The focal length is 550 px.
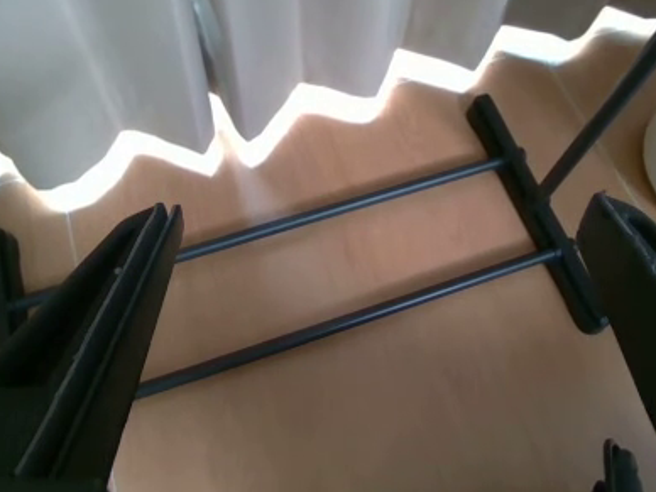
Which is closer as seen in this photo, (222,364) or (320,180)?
(222,364)

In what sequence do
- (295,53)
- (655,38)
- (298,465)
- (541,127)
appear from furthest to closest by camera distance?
1. (541,127)
2. (295,53)
3. (298,465)
4. (655,38)

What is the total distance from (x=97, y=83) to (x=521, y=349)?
674 millimetres

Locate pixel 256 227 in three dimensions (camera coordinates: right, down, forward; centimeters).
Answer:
(-10.4, -2.7, 80.5)

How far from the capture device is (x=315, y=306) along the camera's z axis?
771 mm

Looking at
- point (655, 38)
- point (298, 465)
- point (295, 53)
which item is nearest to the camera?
point (655, 38)

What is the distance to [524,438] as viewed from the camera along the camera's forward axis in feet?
2.317

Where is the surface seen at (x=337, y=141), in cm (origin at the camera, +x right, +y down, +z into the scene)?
(1.5, -16.9, 89.1)

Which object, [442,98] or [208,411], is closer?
[208,411]

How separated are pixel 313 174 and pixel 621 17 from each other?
2.139 ft

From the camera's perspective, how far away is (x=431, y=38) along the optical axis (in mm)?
877

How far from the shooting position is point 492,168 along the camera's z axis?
2.812 feet

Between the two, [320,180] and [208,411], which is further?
[320,180]

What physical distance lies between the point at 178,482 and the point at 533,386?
47.2 cm

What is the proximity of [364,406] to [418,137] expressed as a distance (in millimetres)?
436

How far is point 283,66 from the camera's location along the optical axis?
78.5cm

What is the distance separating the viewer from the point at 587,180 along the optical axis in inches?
34.25

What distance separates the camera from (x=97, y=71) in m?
0.715

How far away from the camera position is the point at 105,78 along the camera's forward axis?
0.727 metres

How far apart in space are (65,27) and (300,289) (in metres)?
0.435

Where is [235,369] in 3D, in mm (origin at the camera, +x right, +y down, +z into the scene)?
(-121, 162, 731)

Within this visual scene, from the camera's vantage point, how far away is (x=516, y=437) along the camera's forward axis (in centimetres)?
70.6

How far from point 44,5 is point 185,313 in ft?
1.328
